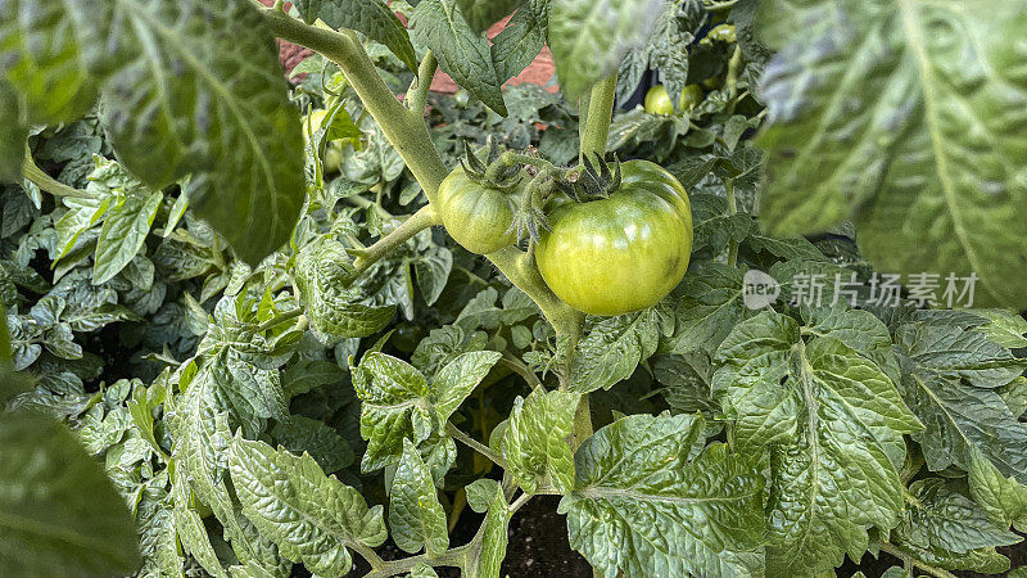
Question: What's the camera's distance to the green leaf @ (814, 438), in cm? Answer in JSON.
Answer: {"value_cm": 41.2}

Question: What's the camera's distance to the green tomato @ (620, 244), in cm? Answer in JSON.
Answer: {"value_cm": 38.7}

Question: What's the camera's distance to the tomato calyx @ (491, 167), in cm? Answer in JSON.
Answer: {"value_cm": 40.3}

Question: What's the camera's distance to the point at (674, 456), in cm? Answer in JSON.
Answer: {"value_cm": 40.7}

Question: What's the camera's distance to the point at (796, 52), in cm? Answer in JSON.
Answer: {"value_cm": 19.8}

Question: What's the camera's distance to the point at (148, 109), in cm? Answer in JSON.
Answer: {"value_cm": 20.8}

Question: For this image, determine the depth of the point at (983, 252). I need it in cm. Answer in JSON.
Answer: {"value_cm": 19.9}

